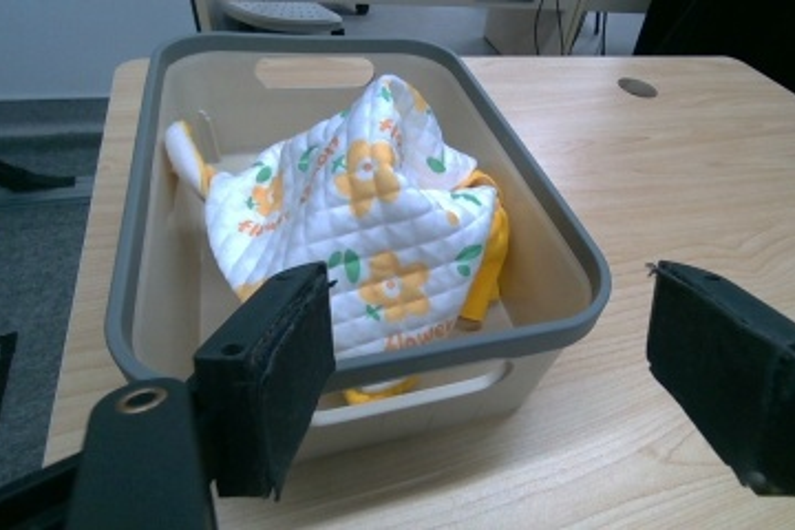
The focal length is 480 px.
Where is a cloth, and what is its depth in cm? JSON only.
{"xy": [358, 232], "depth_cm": 19.0}
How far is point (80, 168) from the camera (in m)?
1.162
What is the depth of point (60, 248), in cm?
100.1
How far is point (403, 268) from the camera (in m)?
0.196
